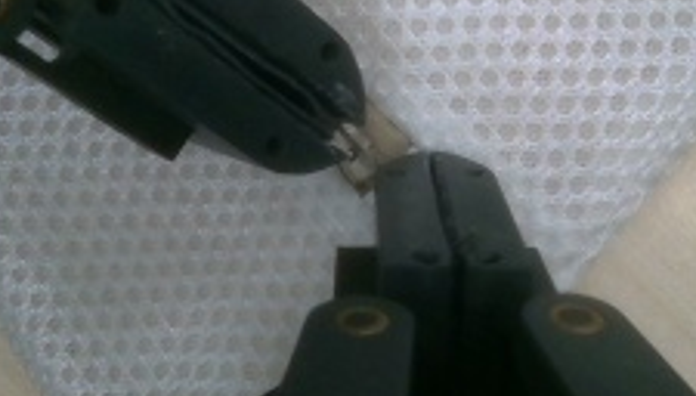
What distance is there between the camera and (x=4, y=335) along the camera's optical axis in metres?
0.119

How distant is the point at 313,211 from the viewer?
0.111m

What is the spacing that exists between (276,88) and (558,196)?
1.87 inches

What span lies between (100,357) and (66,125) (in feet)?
0.129

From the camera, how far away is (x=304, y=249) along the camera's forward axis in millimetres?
111

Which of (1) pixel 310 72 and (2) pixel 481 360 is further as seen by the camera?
(1) pixel 310 72

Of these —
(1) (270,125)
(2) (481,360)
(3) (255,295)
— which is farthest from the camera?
(3) (255,295)

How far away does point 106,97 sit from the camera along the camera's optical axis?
0.083m

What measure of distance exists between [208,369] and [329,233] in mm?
29

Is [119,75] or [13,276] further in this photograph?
[13,276]

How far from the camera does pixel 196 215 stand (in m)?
0.113

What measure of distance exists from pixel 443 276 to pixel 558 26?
6.0 centimetres

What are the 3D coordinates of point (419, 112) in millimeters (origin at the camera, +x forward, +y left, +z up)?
(110, -12, 14)

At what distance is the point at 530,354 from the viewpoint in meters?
0.061

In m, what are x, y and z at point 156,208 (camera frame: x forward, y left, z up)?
(0.113, 0.032, -0.002)

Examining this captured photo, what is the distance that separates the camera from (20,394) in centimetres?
12.5

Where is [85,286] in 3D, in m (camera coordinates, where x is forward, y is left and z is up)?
(0.114, 0.044, -0.015)

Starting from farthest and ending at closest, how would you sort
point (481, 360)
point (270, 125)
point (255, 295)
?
point (255, 295)
point (270, 125)
point (481, 360)

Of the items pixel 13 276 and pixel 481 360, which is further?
pixel 13 276

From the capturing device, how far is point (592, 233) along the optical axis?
0.346 ft

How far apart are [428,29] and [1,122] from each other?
0.243 feet

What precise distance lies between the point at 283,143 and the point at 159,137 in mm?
16

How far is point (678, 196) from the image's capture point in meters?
0.111
